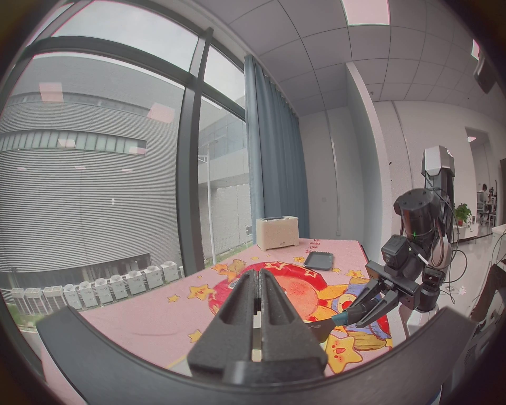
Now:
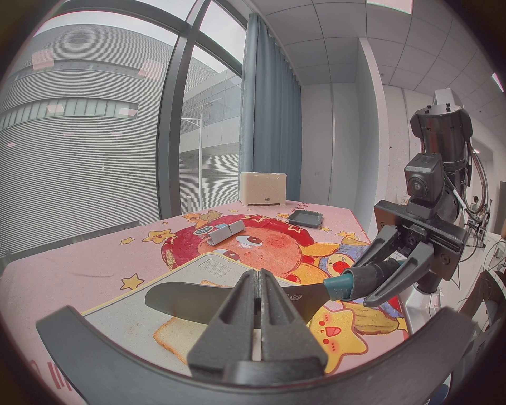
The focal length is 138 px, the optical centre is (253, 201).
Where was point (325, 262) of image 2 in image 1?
[336, 303]
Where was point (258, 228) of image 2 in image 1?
[280, 277]
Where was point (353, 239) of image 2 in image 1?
[359, 277]
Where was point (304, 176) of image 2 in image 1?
[311, 203]
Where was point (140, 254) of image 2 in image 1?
[193, 312]
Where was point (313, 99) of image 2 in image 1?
[311, 128]
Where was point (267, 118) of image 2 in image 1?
[272, 159]
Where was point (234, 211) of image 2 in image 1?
[256, 259]
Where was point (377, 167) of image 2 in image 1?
[380, 187]
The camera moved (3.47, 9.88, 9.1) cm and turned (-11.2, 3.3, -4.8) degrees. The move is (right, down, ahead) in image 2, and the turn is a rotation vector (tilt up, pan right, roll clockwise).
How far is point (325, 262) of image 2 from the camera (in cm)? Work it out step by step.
In image 1: (336, 303)
Lens distortion: too large to triangulate
Estimated depth ~ 22.7 cm
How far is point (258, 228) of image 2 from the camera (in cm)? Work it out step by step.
In image 1: (280, 277)
Lens distortion: too large to triangulate
Estimated depth ~ 38.5 cm
